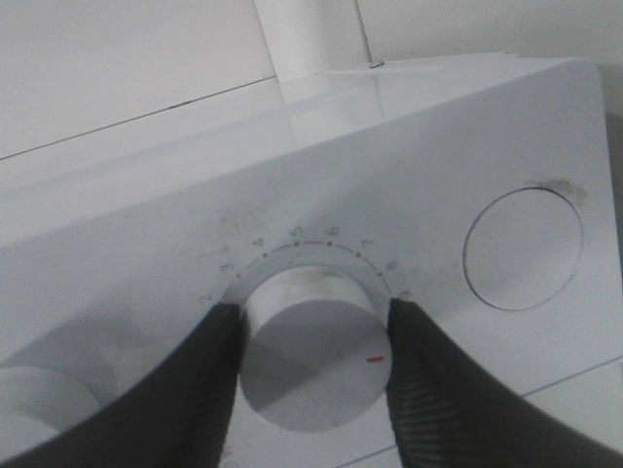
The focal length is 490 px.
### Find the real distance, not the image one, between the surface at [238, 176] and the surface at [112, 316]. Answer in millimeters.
47 mm

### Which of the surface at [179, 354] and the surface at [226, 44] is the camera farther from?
the surface at [226, 44]

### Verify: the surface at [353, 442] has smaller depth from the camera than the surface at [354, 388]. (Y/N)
N

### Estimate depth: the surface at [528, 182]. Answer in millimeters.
133 mm

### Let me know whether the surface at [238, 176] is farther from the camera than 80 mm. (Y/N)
Y

